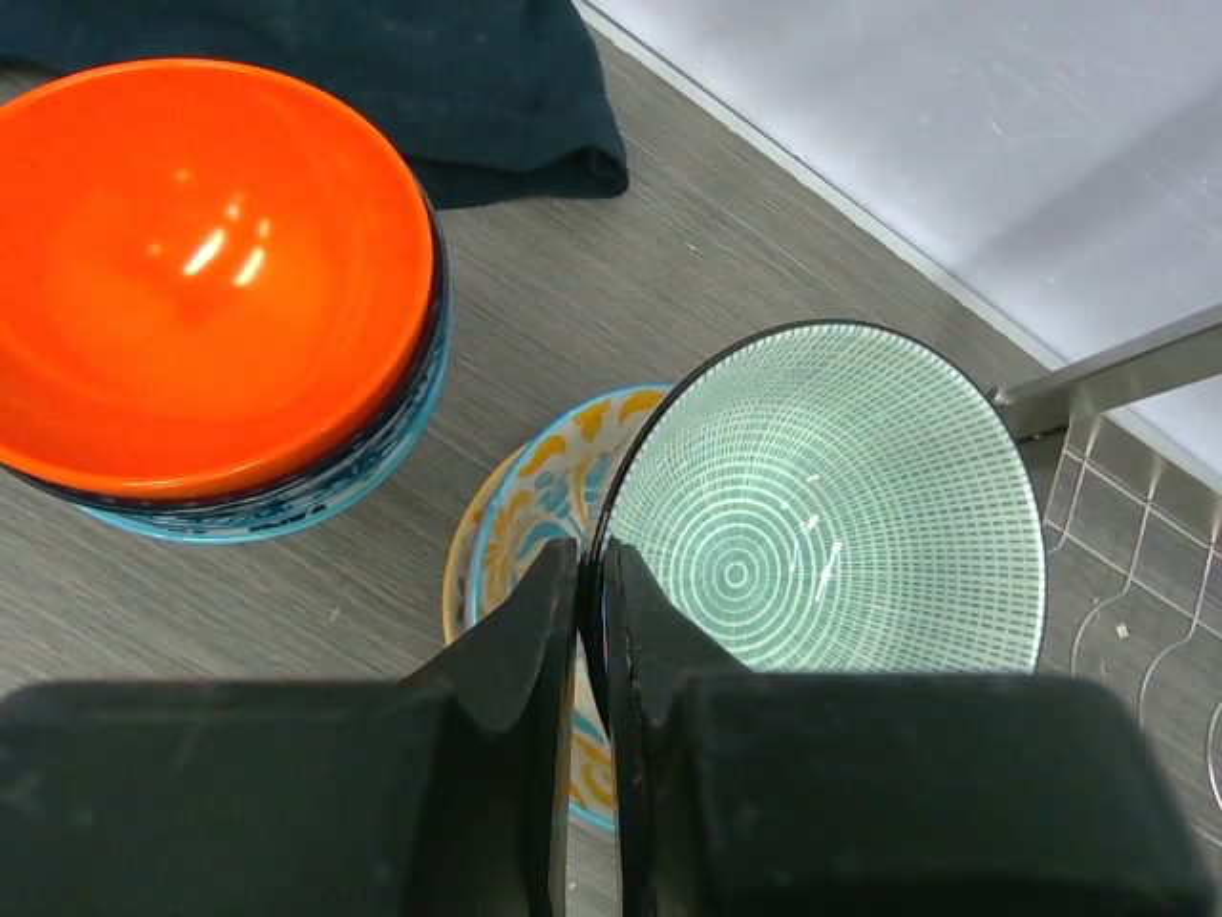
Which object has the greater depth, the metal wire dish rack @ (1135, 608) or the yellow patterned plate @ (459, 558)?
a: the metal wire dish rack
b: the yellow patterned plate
a: the metal wire dish rack
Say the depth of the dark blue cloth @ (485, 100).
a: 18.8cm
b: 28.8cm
b: 28.8cm
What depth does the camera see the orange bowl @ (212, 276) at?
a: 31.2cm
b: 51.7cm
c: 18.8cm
c: 18.8cm
